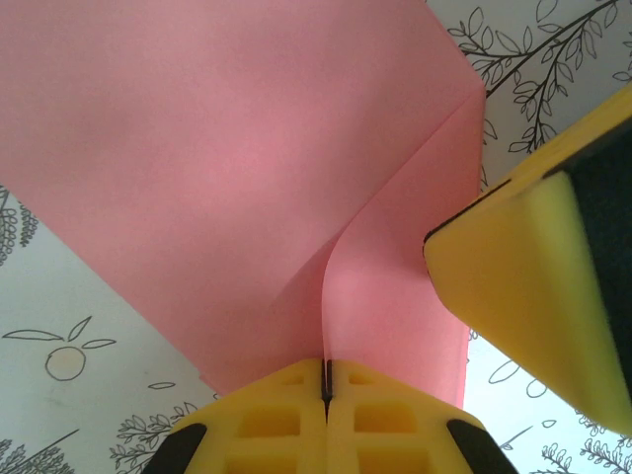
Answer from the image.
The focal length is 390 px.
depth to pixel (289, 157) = 8.8 cm.
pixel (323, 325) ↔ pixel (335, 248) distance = 1.9 cm.
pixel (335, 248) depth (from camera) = 9.1 cm.
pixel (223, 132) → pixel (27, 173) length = 4.2 cm.
